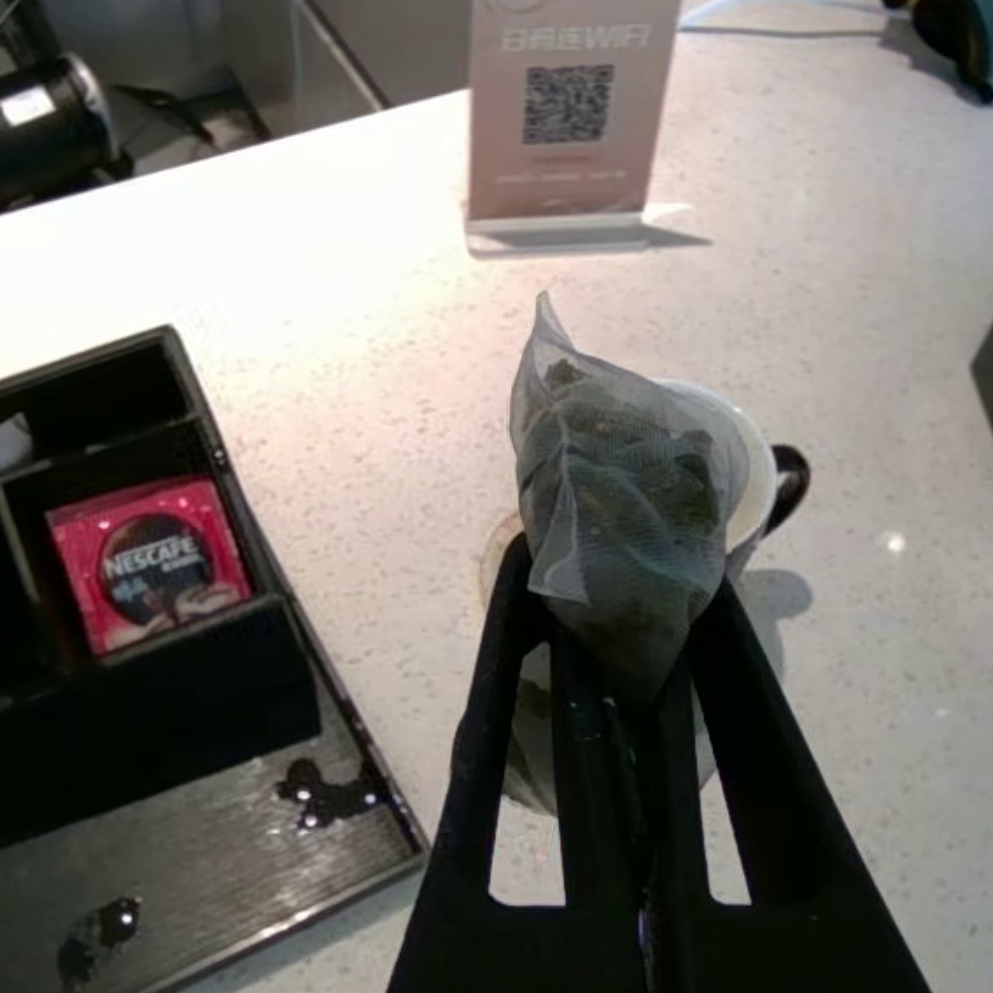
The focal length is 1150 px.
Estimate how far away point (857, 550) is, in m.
0.540
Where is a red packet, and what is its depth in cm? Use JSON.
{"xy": [146, 542], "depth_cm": 44.9}
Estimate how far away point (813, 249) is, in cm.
64.2
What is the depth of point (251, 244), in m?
0.626
